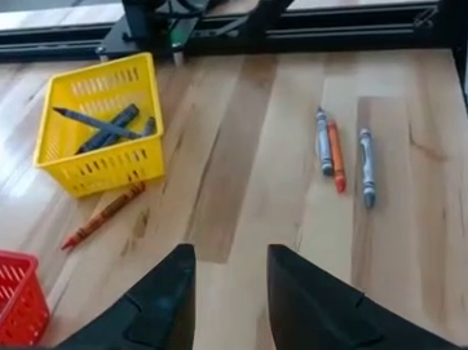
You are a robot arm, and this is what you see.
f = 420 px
- In a pixel editor, which arrow, right or left, would you hold to drag a marker placed on the grey crayon located at (365, 132) over to the red-orange crayon located at (137, 189)?
- Left.
- If a sheet were pulled sideways across the picture so it covered the grey crayon located at (365, 132) before the red-orange crayon located at (137, 189), which side would it come from, right or left?
- Right.
- The yellow basket located at (95, 91) lands on which side, left or right, if the image is flipped top-to-bottom?
- Left.
